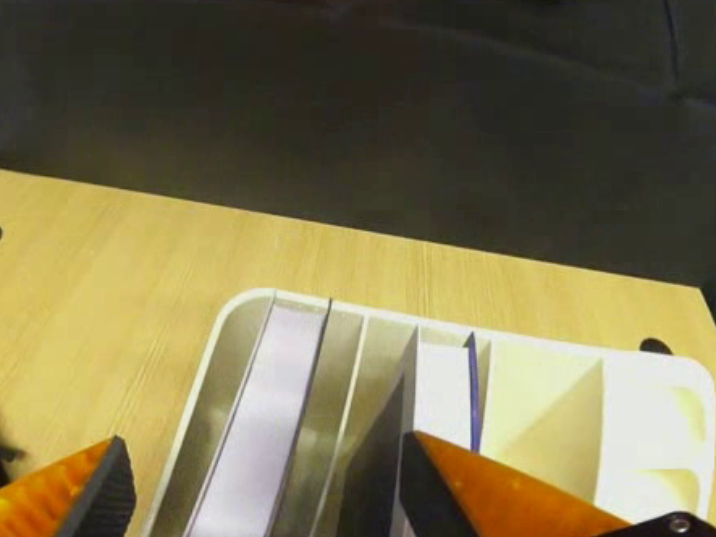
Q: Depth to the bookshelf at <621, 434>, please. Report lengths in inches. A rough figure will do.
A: 11 in.
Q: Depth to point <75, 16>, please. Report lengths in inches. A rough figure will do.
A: 15 in.
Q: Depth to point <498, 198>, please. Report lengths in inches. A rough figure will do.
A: 22 in.
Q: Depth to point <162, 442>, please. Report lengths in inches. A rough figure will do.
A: 15 in.
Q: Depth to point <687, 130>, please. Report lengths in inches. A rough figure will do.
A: 16 in.
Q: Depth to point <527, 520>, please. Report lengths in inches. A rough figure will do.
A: 4 in.
